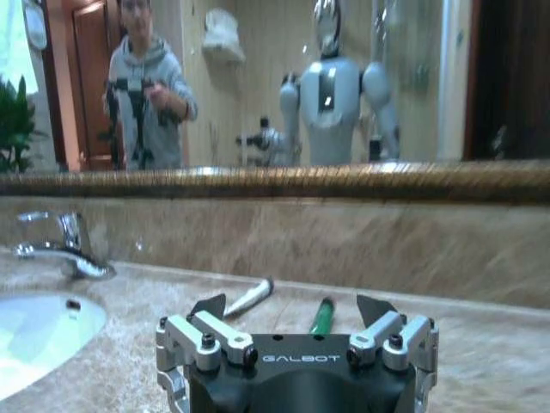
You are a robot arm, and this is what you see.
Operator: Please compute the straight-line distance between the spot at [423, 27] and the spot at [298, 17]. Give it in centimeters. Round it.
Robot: 105
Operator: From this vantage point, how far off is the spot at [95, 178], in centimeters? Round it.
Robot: 68
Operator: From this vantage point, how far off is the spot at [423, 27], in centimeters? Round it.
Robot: 223
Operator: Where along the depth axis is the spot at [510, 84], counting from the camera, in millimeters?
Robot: 1089
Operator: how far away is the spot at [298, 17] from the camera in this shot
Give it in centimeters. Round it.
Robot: 251
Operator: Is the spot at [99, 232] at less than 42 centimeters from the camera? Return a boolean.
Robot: false
